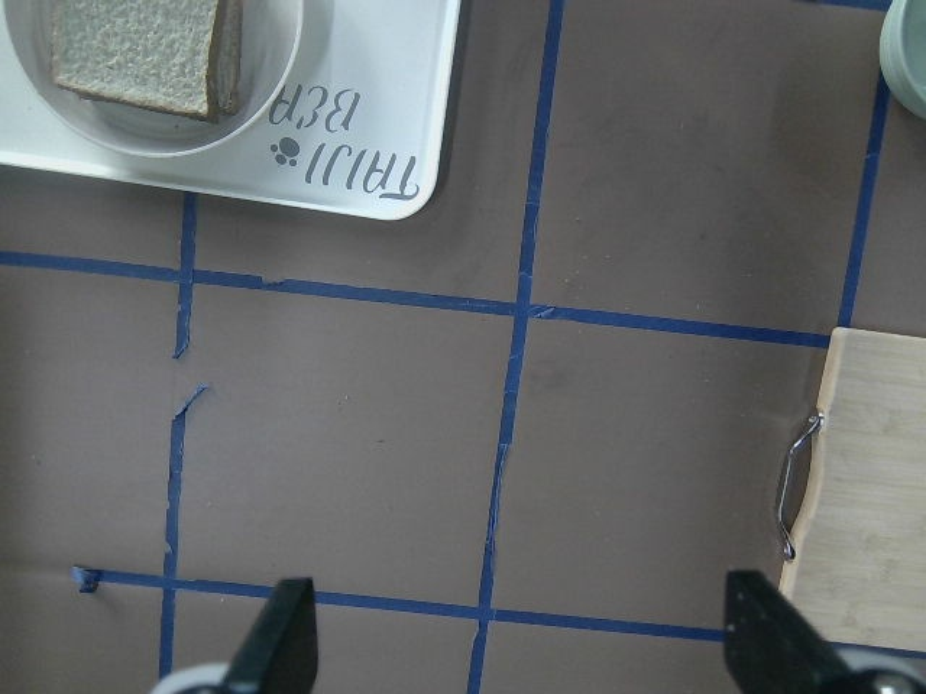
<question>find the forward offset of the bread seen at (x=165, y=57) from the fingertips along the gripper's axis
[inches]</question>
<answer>About 11.5 in along the axis.</answer>
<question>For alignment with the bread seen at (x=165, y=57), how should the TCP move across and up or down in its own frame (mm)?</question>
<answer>Move 205 mm left and 212 mm up.</answer>
